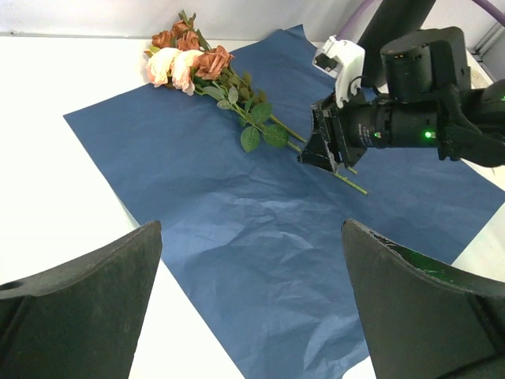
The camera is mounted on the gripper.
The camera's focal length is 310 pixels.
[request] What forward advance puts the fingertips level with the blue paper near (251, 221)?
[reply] about 17.1 cm
